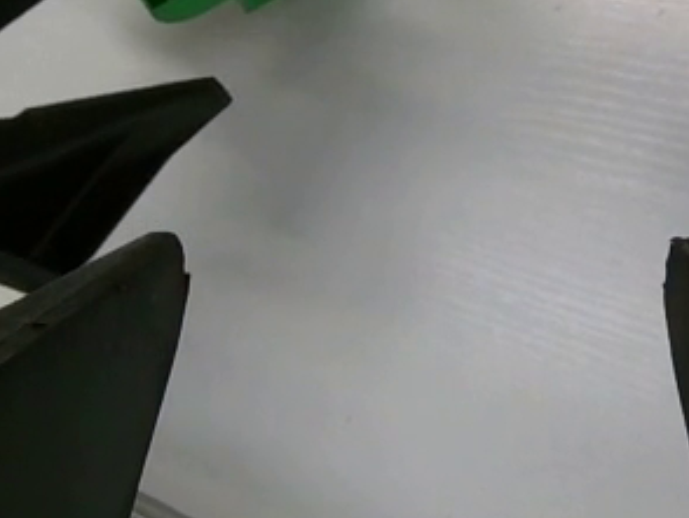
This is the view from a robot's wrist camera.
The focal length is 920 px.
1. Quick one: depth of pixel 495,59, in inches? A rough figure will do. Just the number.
12
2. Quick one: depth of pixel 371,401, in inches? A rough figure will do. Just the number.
15
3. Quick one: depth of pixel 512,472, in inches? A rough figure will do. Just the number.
14
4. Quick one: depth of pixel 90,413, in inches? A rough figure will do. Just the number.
5
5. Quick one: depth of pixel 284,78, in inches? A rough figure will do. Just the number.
14
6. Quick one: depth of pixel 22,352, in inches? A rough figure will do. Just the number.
4
